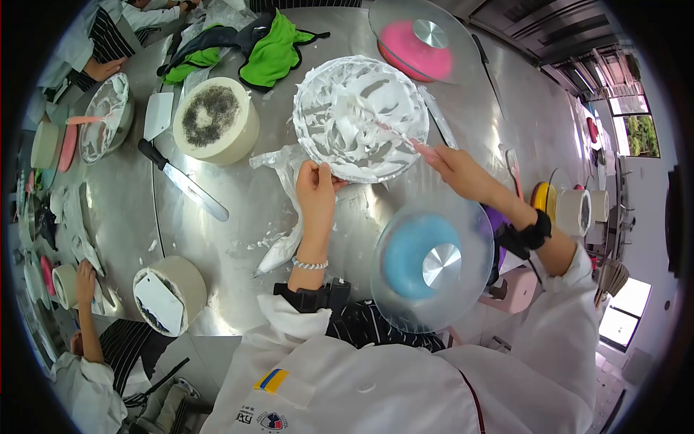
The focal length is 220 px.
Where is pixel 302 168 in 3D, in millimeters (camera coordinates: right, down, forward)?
(-64, -80, 319)

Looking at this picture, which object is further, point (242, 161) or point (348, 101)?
point (242, 161)

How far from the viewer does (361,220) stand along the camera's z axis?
439 millimetres

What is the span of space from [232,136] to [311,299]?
0.273 m

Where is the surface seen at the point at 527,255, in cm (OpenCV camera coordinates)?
(28.7, 5.2, 26.1)

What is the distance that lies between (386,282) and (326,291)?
17.7 centimetres

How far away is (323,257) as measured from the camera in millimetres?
306

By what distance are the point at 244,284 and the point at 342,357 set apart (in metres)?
0.282

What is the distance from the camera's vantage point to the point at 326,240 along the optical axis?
301 mm

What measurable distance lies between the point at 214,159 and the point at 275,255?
0.208m

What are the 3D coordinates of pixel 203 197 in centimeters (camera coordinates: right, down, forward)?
(-28.9, -5.1, 38.2)

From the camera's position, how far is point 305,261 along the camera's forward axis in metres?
0.292

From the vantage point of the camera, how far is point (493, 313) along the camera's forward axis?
1.542 m

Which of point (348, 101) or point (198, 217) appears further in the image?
point (198, 217)

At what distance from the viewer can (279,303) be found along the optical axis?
28.5 centimetres

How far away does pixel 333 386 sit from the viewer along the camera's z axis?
174mm

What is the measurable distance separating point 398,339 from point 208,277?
1.342 ft

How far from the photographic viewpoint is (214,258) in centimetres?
40.2

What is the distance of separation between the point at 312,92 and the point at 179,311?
18.09 inches

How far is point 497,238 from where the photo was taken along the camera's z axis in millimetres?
282
